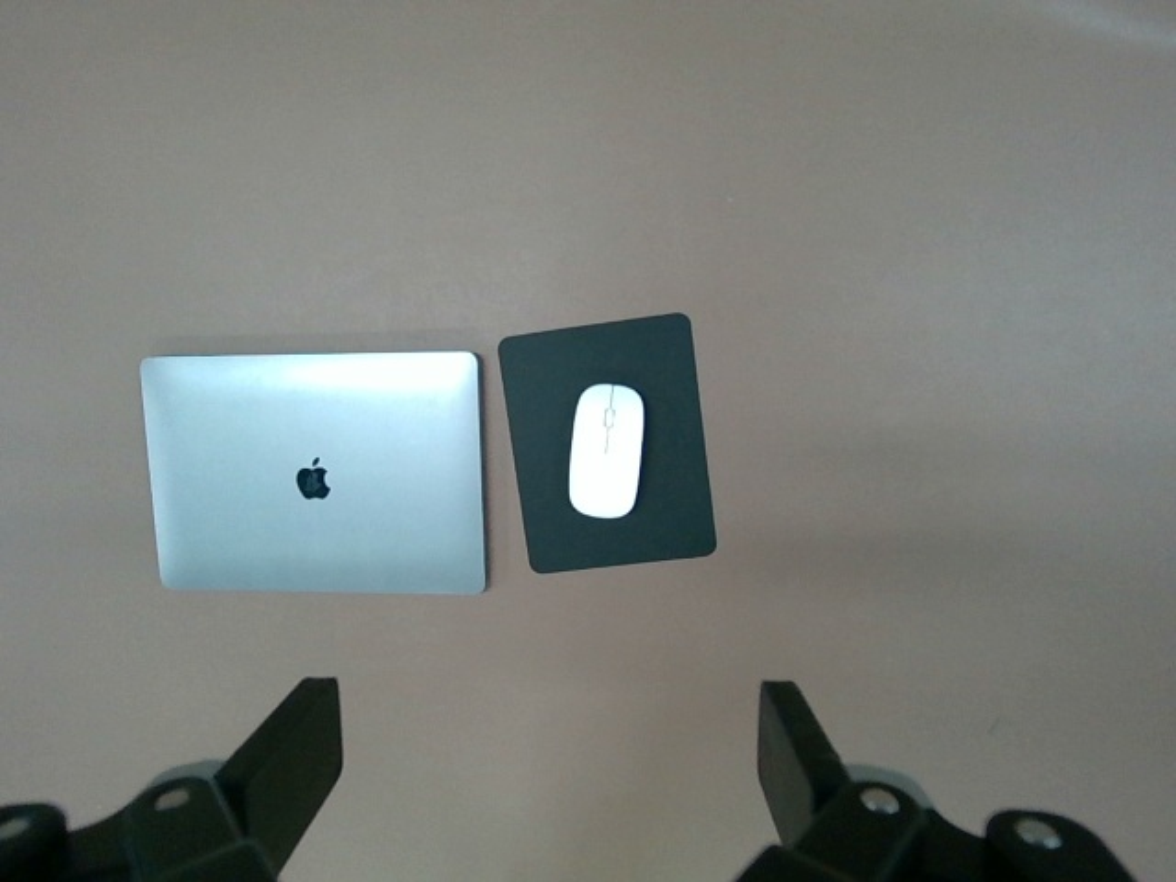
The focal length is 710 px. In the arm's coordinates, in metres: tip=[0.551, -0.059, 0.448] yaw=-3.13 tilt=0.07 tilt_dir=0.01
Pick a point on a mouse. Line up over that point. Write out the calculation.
Mouse: at (609, 449)
Spot straight below the gripper: (619, 477)
Offset right in the image ~ -0.008 m
Offset up in the image ~ 0.024 m
Image right, in the arm's axes = (cos(yaw), sin(yaw)) = (cos(-3.13), sin(-3.13)) = (-1.000, -0.012)
Image up, in the arm's axes = (-sin(yaw), cos(yaw)) = (0.012, -1.000)
Move = offset right * image right + offset up * image up = -0.008 * (-1.000, -0.012) + 0.024 * (0.012, -1.000) = (0.008, -0.024) m
New position = tip + move = (0.551, -0.059) + (0.008, -0.024) = (0.559, -0.083) m
Distance to move = sqrt(0.008**2 + (-0.024)**2) = 0.025 m
Lined up already (within 0.02 m)? 0.025 >= 0.02, so no
